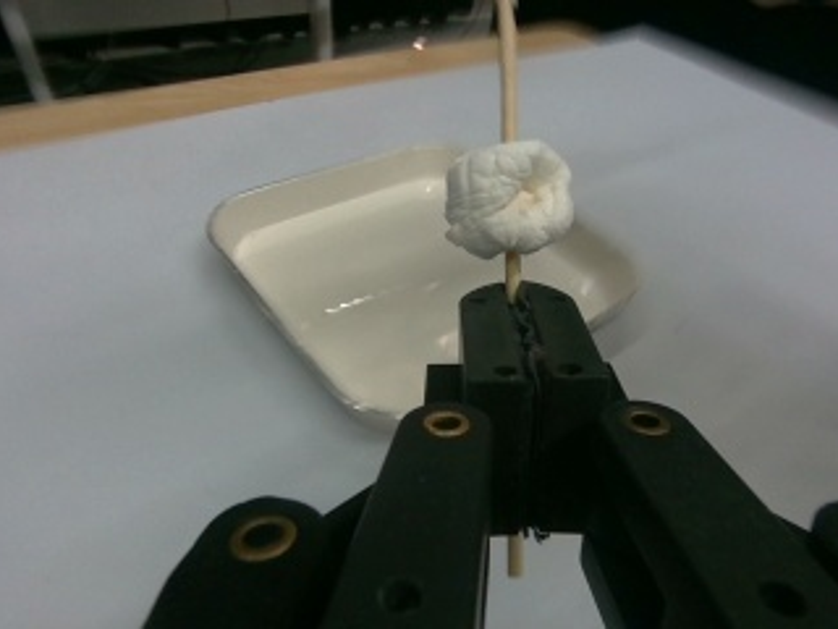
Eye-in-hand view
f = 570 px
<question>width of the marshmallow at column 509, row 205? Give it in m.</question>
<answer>0.025 m.</answer>
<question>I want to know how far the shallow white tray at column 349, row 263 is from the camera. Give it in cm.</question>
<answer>25.9 cm.</answer>
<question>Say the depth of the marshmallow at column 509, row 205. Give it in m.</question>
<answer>0.118 m.</answer>
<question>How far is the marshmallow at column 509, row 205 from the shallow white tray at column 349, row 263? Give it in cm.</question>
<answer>15.3 cm.</answer>
